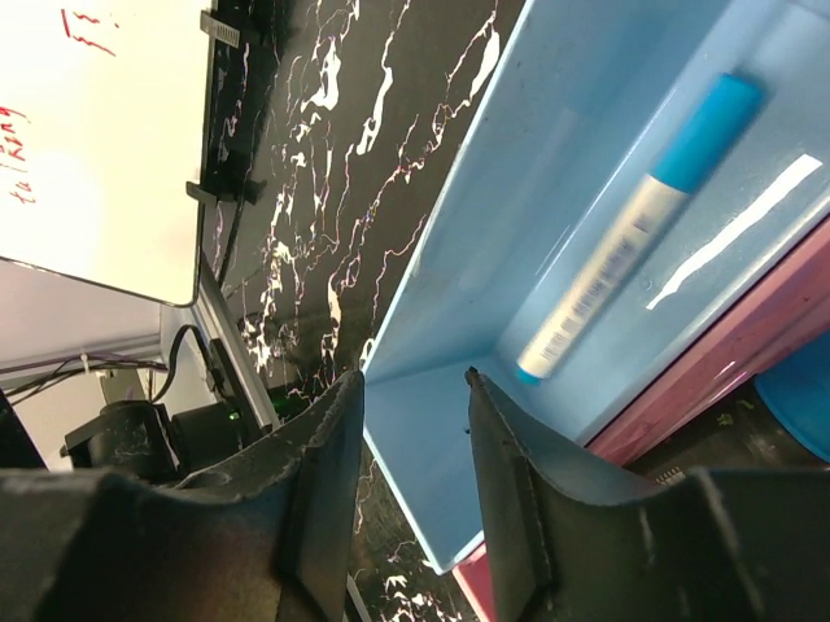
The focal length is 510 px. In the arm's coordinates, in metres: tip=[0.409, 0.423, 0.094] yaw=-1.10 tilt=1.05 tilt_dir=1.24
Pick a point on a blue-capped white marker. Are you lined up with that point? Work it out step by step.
Blue-capped white marker: pixel (730, 106)
Going straight down, the gripper lands at: (564, 342)
Error right in the image ≈ 0.053 m
Error up in the image ≈ 0.076 m
Image right, in the arm's axes = (cos(yaw), sin(yaw)) = (cos(-1.10), sin(-1.10)) = (0.454, -0.891)
Image up, in the arm's axes = (-sin(yaw), cos(yaw)) = (0.891, 0.454)
Move = error right * image right + error up * image up = 0.053 * (0.454, -0.891) + 0.076 * (0.891, 0.454) = (0.092, -0.013) m
Goal = tip + move = (0.409, 0.423) + (0.092, -0.013) = (0.501, 0.410) m
Distance to move = sqrt(0.092^2 + (-0.013)^2) = 0.093 m
Lined up (within 0.02 m)? 0.093 >= 0.02, so no
